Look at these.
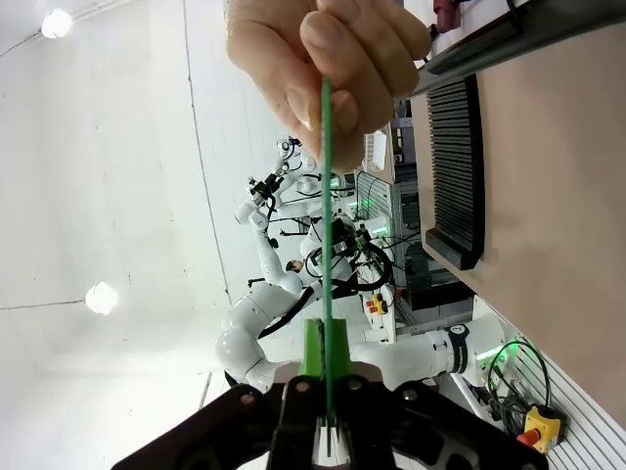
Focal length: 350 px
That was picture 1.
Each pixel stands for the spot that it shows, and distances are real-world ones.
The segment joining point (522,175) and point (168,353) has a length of 4.92 m.
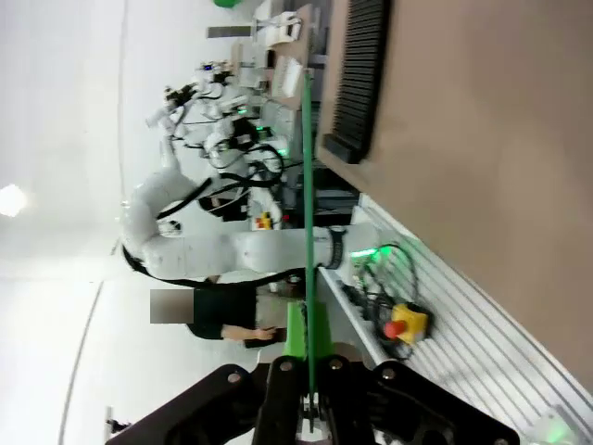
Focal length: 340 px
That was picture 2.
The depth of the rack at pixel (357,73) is 0.68 m.
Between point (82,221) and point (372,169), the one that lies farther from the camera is point (82,221).
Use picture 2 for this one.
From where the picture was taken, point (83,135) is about 4.31 m away.
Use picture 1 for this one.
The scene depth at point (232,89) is 4.58 m.
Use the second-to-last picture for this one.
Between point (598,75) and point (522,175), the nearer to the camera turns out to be point (598,75).
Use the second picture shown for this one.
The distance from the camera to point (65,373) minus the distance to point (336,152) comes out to 1.75 m.
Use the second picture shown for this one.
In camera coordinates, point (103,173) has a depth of 4.72 m.
